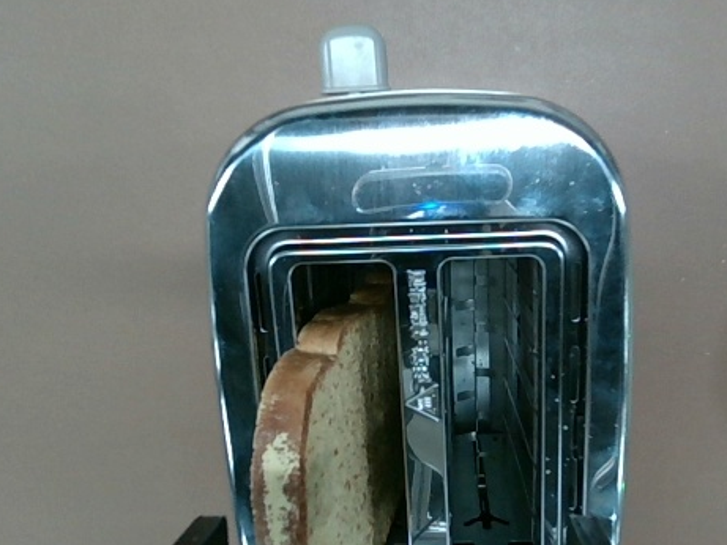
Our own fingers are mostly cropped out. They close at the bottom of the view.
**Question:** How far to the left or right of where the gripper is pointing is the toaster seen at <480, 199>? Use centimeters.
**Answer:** 2.5 right

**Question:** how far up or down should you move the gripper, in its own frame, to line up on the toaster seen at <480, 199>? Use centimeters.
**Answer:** 9.3 up

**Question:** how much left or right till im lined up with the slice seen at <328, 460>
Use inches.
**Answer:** 1.0 left

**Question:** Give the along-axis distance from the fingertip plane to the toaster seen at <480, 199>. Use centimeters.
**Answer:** 4.8

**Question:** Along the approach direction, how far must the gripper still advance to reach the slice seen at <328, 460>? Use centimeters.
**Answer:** 3.7

